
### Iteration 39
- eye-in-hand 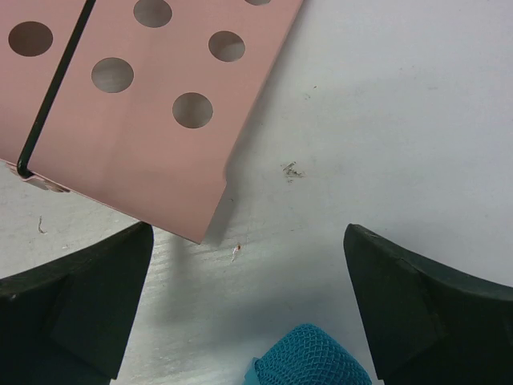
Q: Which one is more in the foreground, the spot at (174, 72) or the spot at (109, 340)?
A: The nearer one is the spot at (109, 340).
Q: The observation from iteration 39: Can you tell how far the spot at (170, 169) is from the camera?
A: It's 0.153 m away.
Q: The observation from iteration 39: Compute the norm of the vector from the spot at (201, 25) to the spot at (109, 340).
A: Best guess: 0.158 m.

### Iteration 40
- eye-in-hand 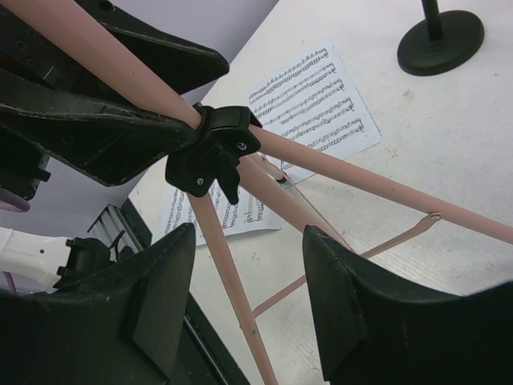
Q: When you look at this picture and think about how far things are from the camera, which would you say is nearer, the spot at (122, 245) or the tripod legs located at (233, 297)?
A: I'd say the tripod legs located at (233, 297).

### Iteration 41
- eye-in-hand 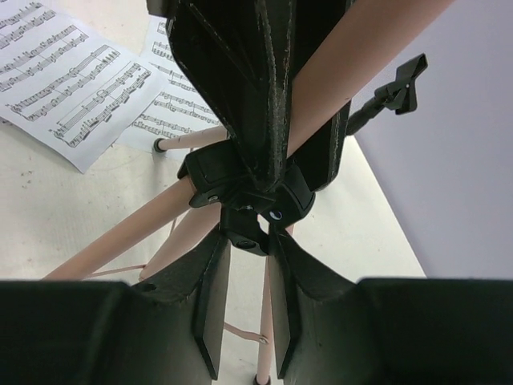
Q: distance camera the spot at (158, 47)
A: 0.508 m or so.
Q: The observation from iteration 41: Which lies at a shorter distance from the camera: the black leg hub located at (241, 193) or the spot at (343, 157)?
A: The black leg hub located at (241, 193).

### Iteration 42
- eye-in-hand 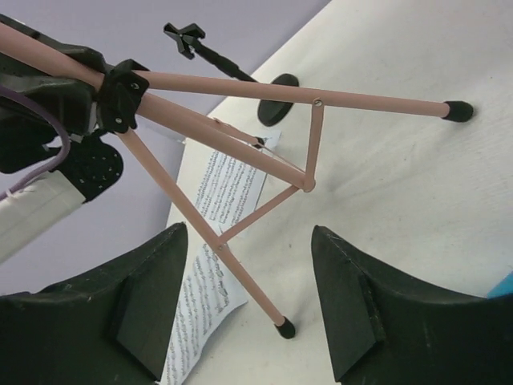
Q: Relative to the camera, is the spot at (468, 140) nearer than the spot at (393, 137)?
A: Yes.
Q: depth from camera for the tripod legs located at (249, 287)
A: Close to 0.348 m.

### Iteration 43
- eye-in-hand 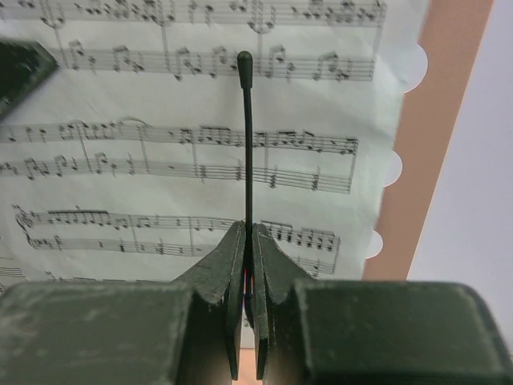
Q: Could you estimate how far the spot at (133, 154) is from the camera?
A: About 0.169 m.
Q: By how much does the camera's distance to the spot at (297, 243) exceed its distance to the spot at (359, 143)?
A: 0.030 m, approximately.
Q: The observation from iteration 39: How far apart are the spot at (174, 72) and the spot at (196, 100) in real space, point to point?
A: I'd say 0.019 m.

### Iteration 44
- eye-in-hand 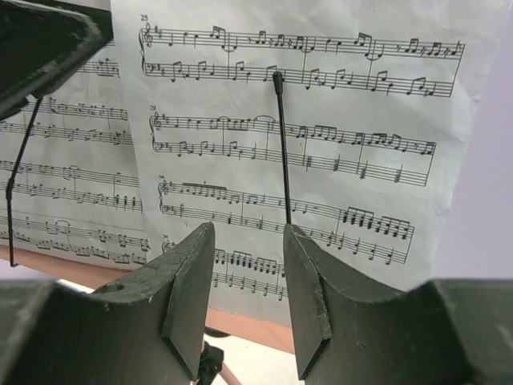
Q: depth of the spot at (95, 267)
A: Maybe 0.281 m.
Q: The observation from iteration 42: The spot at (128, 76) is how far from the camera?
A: Approximately 0.239 m.
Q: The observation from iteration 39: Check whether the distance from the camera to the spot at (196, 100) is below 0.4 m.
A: Yes.
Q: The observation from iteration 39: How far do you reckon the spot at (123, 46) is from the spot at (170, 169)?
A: Roughly 0.070 m in a straight line.
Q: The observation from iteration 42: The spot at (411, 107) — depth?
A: It's roughly 0.285 m from the lens.
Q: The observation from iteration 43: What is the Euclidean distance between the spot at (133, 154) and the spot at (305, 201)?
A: Close to 0.096 m.
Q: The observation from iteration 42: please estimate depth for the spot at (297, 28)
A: Roughly 0.682 m.
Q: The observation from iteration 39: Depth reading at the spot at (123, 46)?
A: Depth: 0.161 m.
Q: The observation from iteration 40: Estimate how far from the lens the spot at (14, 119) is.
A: It's about 0.157 m away.
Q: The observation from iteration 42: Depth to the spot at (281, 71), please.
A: Estimated at 0.663 m.
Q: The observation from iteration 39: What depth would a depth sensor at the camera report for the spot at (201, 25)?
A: Looks like 0.173 m.
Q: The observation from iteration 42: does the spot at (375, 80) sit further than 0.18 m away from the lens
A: Yes.
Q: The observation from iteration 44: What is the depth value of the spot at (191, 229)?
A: I'd estimate 0.258 m.
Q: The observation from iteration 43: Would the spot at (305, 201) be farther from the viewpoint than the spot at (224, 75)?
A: Yes.
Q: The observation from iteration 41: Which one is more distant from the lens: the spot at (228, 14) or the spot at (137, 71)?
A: It's the spot at (137, 71).
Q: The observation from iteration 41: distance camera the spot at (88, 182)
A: 0.371 m or so.
